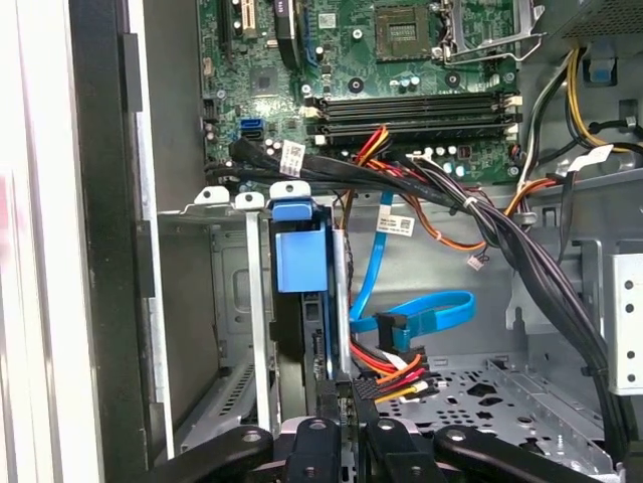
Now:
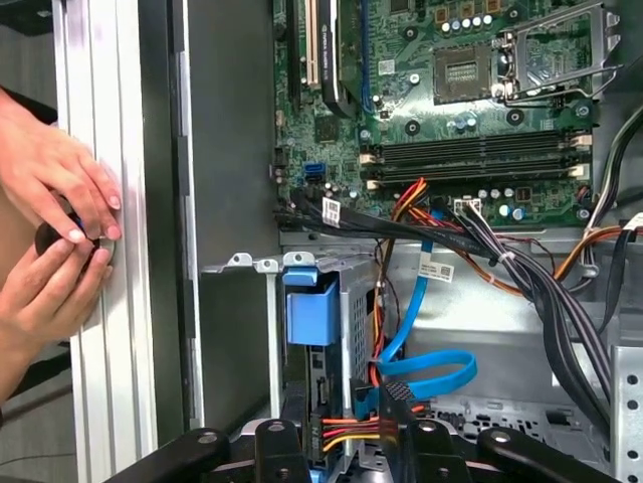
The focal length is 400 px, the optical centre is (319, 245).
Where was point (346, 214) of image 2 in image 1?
[309, 161]
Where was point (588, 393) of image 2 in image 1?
[569, 316]
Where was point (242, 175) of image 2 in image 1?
[177, 119]
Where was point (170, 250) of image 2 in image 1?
[118, 180]
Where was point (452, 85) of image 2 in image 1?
[394, 44]
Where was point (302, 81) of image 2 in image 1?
[236, 25]
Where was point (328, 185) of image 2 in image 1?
[268, 142]
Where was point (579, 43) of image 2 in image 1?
[503, 16]
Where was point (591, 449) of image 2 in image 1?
[533, 384]
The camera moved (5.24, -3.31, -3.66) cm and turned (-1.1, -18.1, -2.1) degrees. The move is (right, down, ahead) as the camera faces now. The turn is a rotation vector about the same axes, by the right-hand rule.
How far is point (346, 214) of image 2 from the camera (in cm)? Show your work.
Match in image 1: (309, 161)
Lens distortion: small
With the camera's turn undone = (309, 161) rotated by (1.1, 18.1, 2.1) degrees = (442, 151)
Shift in x = 442 - 346 = 96 px
Pixels from centre = 442 - 319 = 123 px
Depth = (focal length · move right - pixels from centre · move ahead) / shift = (400 · 5.24 - 123 · (-3.66)) / 96 = (2096 - (-450.18)) / 96 = 2546.18 / 96 = 26.5 cm
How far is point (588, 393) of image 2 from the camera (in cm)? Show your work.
Match in image 1: (569, 316)
Lens distortion: small
With the camera's turn undone = (569, 316) rotated by (1.1, 18.1, 2.1) degrees = (792, 344)
Shift in x = 792 - 588 = 204 px
Pixels from centre = 792 - 319 = 473 px
Depth = (focal length · move right - pixels from centre · move ahead) / shift = (400 · 5.24 - 473 · (-3.66)) / 204 = (2096 - (-1731.18)) / 204 = 3827.18 / 204 = 18.8 cm
